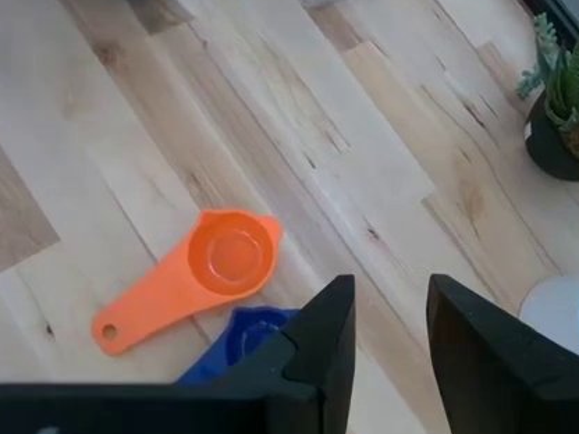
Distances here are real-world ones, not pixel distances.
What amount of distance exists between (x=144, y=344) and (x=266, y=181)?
0.470 feet

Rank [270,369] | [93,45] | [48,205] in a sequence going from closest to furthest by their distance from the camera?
1. [270,369]
2. [48,205]
3. [93,45]

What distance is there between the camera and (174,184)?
348mm

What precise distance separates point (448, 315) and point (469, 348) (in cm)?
1.1

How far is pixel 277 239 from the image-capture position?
0.315m

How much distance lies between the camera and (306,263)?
0.344 meters

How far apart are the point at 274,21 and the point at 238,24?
0.032 meters

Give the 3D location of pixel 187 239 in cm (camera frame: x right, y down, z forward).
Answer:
(-6.5, 1.5, 30.8)

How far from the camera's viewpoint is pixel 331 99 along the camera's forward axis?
386 millimetres

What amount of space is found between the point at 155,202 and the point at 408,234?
0.640ft

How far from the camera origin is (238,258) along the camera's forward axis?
0.320 meters

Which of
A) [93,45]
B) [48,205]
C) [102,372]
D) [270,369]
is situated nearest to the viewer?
[270,369]

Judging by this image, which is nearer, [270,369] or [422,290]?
[270,369]

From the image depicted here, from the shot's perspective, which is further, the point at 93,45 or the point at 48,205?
the point at 93,45

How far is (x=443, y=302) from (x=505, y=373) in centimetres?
2.8

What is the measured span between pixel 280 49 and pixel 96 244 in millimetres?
214

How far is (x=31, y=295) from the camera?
0.315 metres

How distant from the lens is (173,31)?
38.3cm

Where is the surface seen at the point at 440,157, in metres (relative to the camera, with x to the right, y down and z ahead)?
(0.133, -0.052, 0.385)

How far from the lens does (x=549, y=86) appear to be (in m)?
0.332

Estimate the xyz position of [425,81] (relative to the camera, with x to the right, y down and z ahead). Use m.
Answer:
(0.125, -0.125, 0.404)

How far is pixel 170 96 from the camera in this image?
0.367 metres
